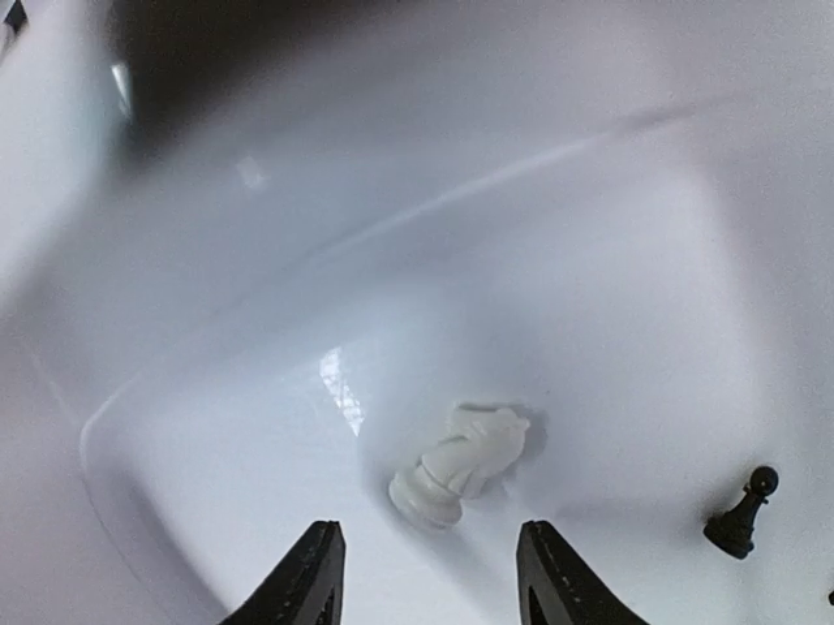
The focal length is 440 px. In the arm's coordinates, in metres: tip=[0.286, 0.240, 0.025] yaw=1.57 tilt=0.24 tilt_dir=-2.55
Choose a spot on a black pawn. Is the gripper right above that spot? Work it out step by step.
Black pawn: at (727, 530)
Going straight down, the gripper lands at: (436, 515)
Offset right in the image ≈ 0.078 m
Offset up in the image ≈ -0.004 m
Image right, in the arm's axes = (cos(yaw), sin(yaw)) = (cos(1.57), sin(1.57)) = (0.001, 1.000)
Image up, in the arm's axes = (-sin(yaw), cos(yaw)) = (-1.000, 0.001)
Move = offset right * image right + offset up * image up = 0.078 * (0.001, 1.000) + (-0.004) * (-1.000, 0.001) = (0.004, 0.078) m
New position = tip + move = (0.286, 0.240) + (0.004, 0.078) = (0.290, 0.318) m
Length of the move = sqrt(0.004^2 + 0.078^2) = 0.078 m
Lined up (within 0.02 m)? 0.078 >= 0.02, so no
